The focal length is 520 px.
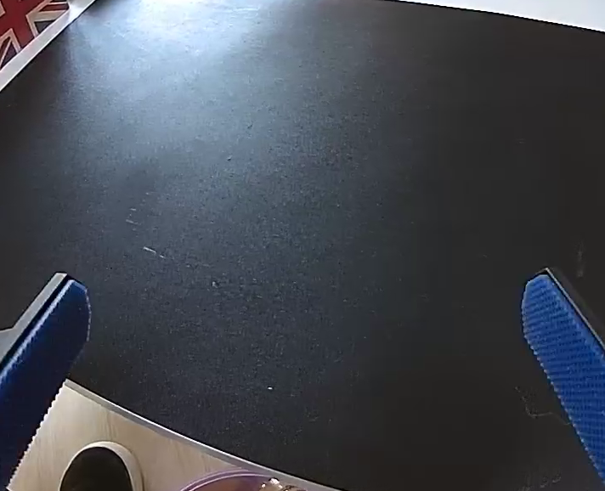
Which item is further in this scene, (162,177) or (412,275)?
(162,177)

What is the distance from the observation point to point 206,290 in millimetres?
322

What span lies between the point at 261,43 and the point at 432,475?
39.2 cm

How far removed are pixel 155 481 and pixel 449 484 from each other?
557 millimetres

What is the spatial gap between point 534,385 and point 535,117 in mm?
215

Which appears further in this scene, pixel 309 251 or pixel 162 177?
pixel 162 177

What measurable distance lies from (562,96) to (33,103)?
48.9 cm

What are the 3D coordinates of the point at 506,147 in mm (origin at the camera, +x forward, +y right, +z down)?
(360, 150, -68)

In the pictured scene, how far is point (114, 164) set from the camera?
392 millimetres

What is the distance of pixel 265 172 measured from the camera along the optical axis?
14.63 inches

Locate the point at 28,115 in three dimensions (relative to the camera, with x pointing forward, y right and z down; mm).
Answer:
(441, -264, -113)

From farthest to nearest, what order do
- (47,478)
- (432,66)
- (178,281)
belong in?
(47,478), (432,66), (178,281)

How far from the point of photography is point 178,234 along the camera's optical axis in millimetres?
348

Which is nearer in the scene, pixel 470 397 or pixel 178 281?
pixel 470 397

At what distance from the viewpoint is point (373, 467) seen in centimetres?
25.1

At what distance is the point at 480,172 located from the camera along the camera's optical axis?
1.147 feet

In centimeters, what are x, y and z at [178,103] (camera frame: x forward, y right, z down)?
(42.8, -10.7, -12.0)

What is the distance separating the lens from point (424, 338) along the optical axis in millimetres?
289

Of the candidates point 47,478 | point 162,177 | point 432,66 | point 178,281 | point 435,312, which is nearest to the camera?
point 435,312

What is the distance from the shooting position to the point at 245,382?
0.285 metres

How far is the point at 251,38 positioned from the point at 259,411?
0.350 meters

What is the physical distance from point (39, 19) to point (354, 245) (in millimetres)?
472

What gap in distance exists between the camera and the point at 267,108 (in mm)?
411
